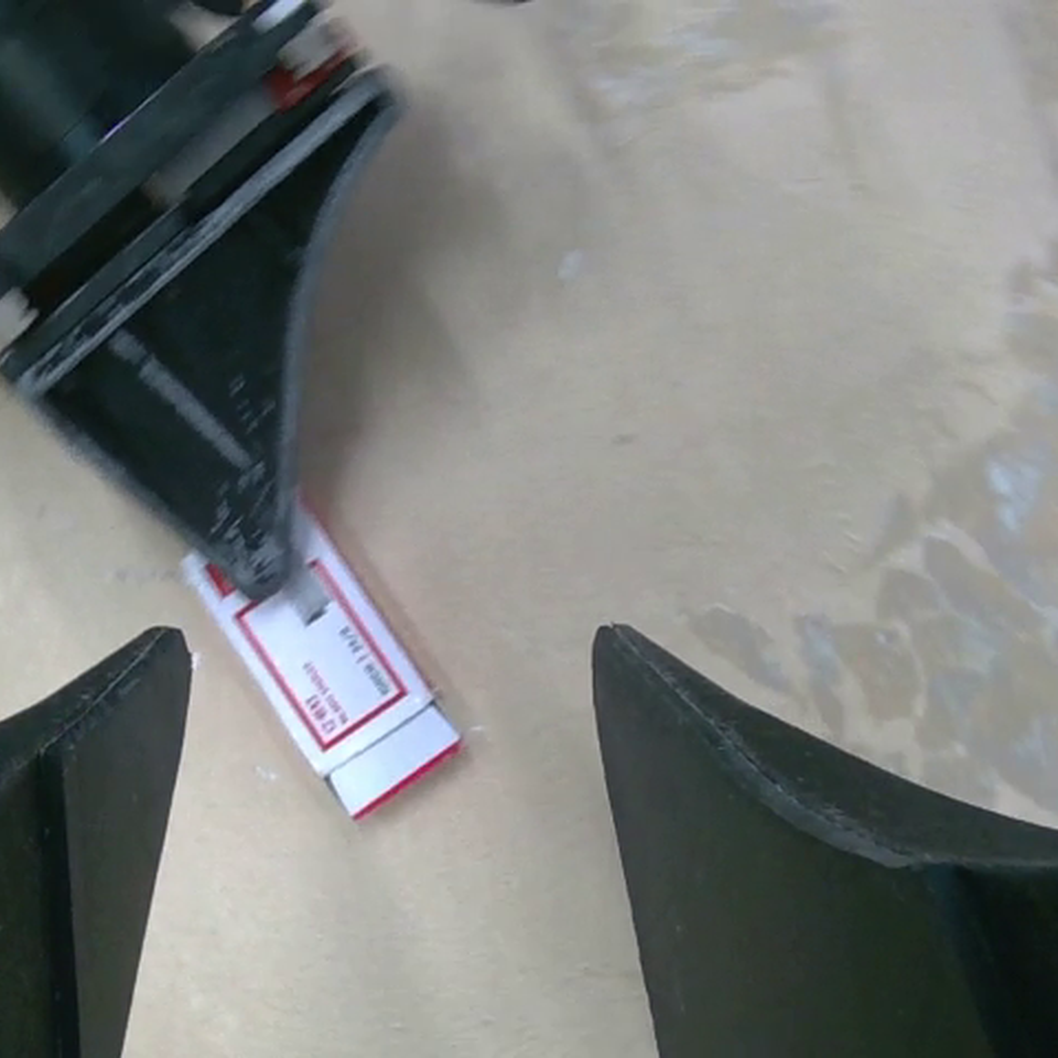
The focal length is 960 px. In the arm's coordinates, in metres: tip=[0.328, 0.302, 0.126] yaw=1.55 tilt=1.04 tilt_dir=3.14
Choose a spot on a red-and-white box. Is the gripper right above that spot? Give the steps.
Red-and-white box: pixel (338, 677)
Going straight down, the gripper lands at: (408, 660)
Gap right in the image ≈ -0.019 m
Gap up in the image ≈ -0.004 m
Image right, in the arm's axes = (cos(yaw), sin(yaw)) = (cos(1.55), sin(1.55)) = (0.021, 1.000)
Image up, in the arm's axes = (-sin(yaw), cos(yaw)) = (-1.000, 0.021)
Move = gap right × image right + gap up × image up = -0.019 × (0.021, 1.000) + (-0.004) × (-1.000, 0.021) = (0.004, -0.019) m
Target = tip + move = (0.328, 0.302) + (0.004, -0.019) = (0.332, 0.283) m
Length of the move = √(0.004² + (-0.019)²) = 0.019 m
Lined up (within 0.02 m)? 0.019 < 0.02, so yes
